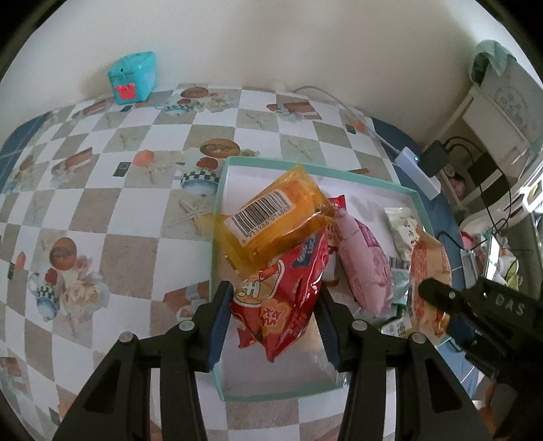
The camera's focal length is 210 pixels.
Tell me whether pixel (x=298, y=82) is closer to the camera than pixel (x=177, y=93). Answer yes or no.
No
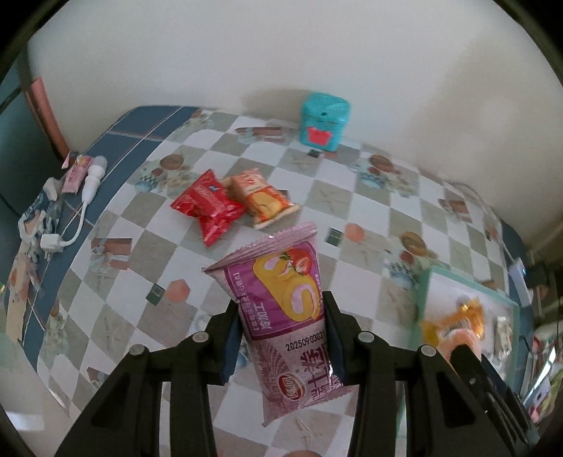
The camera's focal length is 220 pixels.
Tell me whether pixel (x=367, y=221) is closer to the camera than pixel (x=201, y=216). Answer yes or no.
No
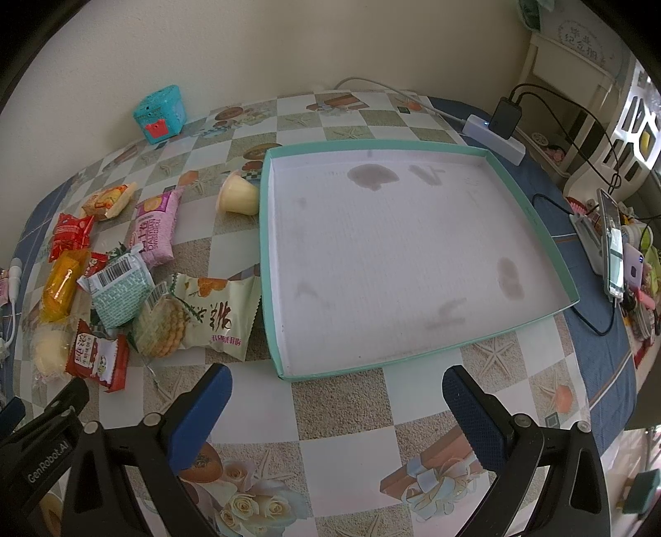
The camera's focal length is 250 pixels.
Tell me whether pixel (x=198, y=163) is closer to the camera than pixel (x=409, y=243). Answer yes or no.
No
